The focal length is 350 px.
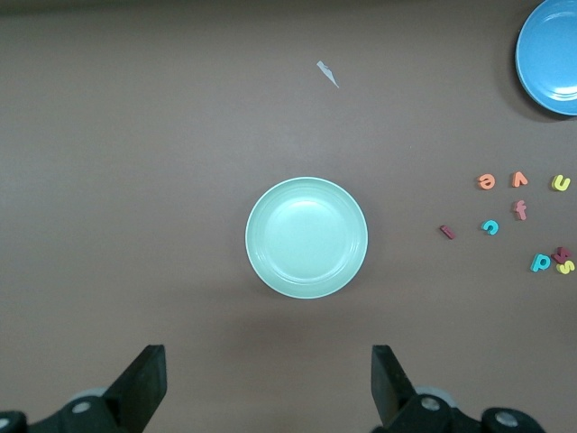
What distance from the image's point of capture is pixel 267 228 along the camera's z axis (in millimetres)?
582

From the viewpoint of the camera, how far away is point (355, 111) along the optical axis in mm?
579

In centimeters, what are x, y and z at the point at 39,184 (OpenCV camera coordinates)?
(-42.3, -6.0, 58.1)

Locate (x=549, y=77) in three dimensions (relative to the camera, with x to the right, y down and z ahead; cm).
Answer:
(42.6, -23.7, 57.2)

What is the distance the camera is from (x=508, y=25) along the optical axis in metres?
0.573

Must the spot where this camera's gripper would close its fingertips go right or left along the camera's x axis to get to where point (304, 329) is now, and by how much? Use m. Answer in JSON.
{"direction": "right", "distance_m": 0.033}

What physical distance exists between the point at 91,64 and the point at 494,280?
30.31 inches

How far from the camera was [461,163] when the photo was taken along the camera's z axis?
0.585 meters

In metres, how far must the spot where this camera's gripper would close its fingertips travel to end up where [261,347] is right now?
0.465

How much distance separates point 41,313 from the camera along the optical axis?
1.946 feet

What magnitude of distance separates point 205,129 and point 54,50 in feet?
0.909

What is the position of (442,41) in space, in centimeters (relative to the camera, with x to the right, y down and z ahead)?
(25.0, -29.6, 57.4)

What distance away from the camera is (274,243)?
58.4 centimetres

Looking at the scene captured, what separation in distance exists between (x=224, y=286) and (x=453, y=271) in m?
0.392

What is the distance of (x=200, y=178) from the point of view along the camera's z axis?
1.912 feet

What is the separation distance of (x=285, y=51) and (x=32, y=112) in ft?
1.411

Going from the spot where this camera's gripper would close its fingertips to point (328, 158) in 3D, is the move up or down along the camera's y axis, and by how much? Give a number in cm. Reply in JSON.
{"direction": "up", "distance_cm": 16.6}

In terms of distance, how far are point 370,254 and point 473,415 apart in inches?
13.47

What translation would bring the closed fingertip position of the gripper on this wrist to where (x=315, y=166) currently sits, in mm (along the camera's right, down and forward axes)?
(52, -152, 419)

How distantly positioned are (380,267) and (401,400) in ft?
1.626

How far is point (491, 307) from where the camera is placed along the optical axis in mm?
600

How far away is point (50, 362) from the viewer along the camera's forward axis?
59.8 cm
